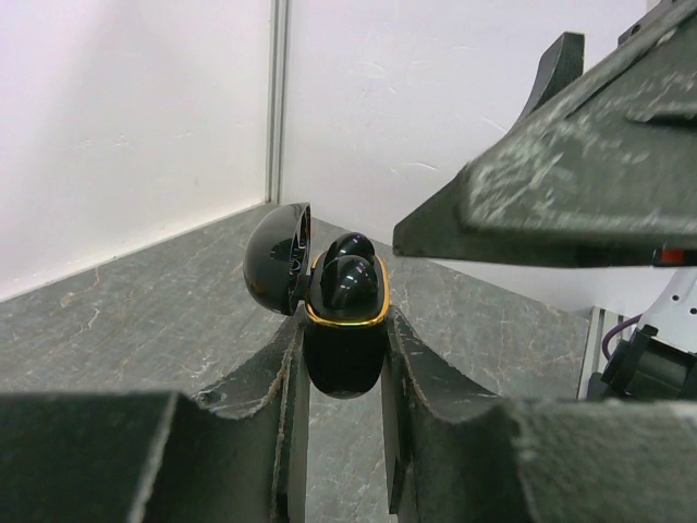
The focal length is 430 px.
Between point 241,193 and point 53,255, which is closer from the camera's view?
point 53,255

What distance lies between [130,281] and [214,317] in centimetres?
16.1

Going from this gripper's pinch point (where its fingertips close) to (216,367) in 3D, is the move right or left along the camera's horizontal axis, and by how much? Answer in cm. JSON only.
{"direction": "left", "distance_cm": 16.7}

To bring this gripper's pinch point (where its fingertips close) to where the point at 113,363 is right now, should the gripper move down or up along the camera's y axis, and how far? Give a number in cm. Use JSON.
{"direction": "down", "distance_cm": 10.0}

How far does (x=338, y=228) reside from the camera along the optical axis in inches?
36.38

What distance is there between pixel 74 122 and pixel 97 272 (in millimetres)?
224

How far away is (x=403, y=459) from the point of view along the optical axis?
8.7cm

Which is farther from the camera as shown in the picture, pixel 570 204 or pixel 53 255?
pixel 53 255

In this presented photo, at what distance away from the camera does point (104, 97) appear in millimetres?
630

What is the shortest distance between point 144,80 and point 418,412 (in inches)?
30.09

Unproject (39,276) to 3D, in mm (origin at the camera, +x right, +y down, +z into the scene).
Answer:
(-469, 19, 629)

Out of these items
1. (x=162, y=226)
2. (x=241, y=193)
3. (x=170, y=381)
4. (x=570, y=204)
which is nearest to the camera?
(x=570, y=204)

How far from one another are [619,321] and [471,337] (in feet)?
0.949

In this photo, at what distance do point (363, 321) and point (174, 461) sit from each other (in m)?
0.076

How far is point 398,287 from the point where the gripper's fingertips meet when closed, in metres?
0.592

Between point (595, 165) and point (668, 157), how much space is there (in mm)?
13

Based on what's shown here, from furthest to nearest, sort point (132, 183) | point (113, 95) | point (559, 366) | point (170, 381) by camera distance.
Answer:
point (132, 183)
point (113, 95)
point (559, 366)
point (170, 381)

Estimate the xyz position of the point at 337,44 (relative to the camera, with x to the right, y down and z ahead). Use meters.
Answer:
(-0.034, -0.425, 0.823)

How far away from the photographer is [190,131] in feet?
2.562

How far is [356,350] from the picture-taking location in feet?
0.380

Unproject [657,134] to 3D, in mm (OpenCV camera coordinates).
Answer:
(55, -23, 76)

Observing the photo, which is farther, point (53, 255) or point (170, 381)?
point (53, 255)

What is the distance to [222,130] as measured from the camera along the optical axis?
2.774ft

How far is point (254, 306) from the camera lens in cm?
63.6

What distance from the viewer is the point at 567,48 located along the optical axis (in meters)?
0.178

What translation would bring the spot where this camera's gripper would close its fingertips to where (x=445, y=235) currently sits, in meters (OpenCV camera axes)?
(0.037, -0.029, 0.018)

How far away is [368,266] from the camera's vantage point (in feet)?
0.409
